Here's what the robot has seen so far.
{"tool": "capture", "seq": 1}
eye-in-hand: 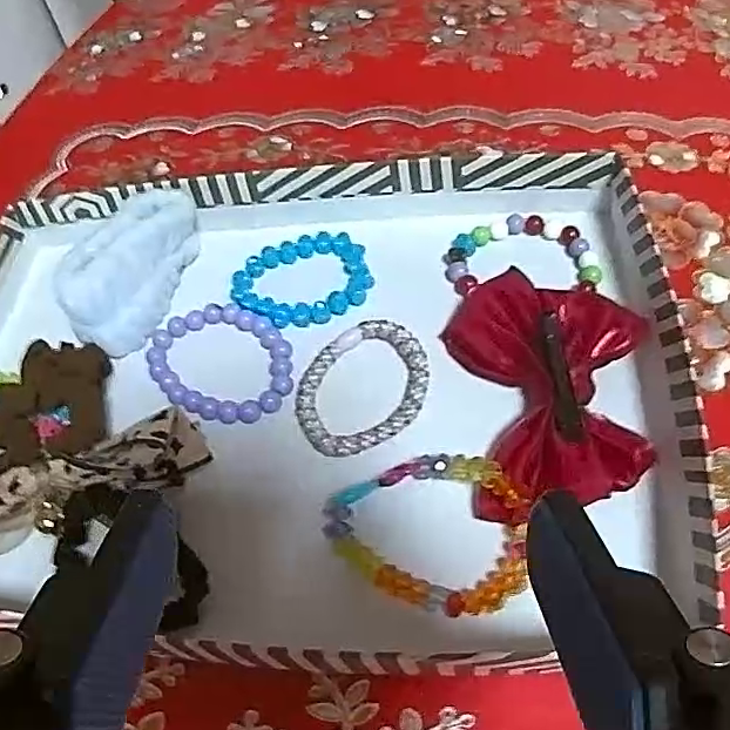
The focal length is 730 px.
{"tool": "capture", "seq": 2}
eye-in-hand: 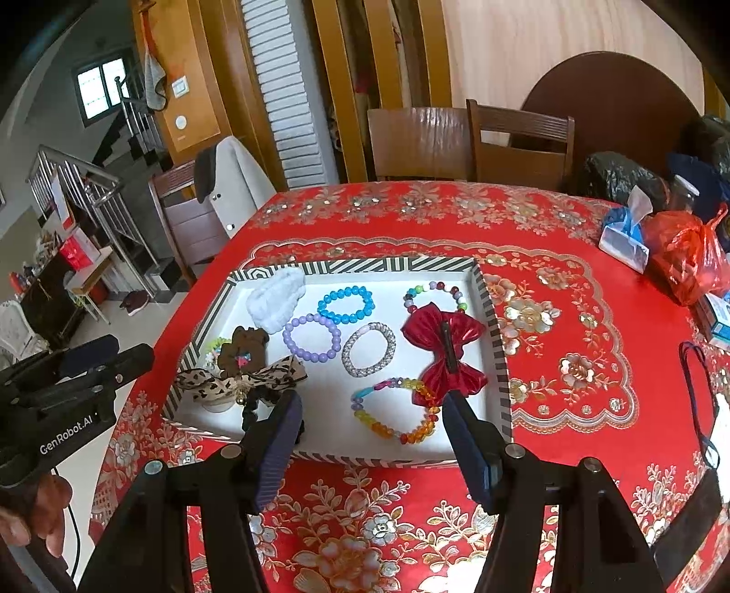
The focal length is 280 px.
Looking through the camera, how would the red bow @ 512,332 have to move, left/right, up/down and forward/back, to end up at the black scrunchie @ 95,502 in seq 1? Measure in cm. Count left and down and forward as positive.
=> (+16.5, +6.7, -1.6)
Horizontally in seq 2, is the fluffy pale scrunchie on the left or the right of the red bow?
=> left
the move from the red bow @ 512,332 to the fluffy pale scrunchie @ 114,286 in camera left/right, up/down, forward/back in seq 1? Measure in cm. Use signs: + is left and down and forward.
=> (+16.9, -2.0, +2.7)
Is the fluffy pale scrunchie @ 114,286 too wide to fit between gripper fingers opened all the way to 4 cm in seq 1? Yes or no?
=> yes
